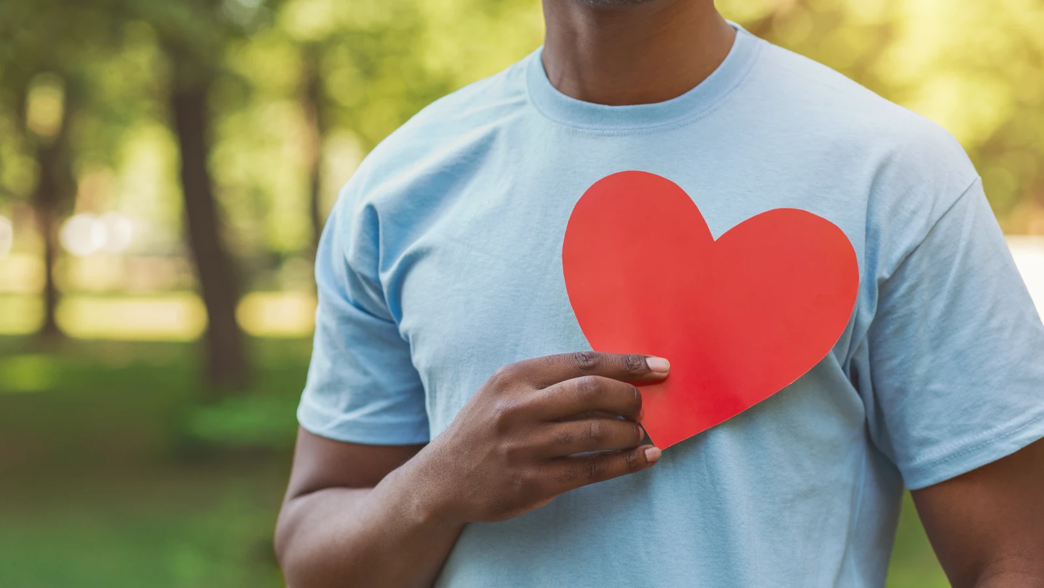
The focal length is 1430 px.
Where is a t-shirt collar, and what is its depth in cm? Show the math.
Position in the image: (647, 111)
Edge pixels: (537, 109), (746, 76)
Size in pixels = √((746 - 537)² + (109 - 76)²) = 212 px
True size ≈ 15.1 cm
Distance = focal length · true size / size in pixels = 1430 · 15.1 / 212 = 101.9 cm
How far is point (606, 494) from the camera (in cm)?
98.2
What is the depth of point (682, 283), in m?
0.985
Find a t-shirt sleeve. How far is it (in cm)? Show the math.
Position in the image: (358, 343)
Edge pixels: (346, 186), (370, 443)
Size in pixels = √((370 - 346)² + (443 - 186)²) = 258 px
True size ≈ 20.1 cm
Distance = focal length · true size / size in pixels = 1430 · 20.1 / 258 = 111.4 cm
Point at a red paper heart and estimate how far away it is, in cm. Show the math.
Position in the image: (704, 297)
Edge pixels: (562, 249), (838, 337)
Size in pixels = √((838 - 562)² + (337 - 249)²) = 290 px
True size ≈ 19.7 cm
Distance = focal length · true size / size in pixels = 1430 · 19.7 / 290 = 97.1 cm
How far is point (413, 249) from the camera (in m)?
1.041
